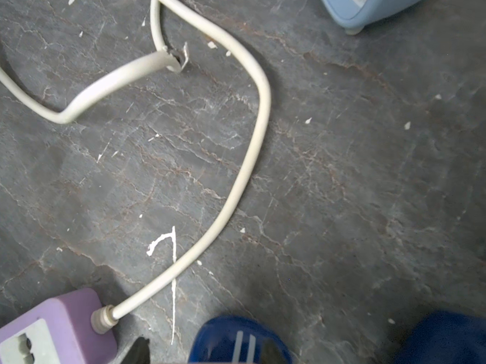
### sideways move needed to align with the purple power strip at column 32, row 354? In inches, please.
Left: 3.9 inches

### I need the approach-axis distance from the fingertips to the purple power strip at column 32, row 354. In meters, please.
0.024 meters

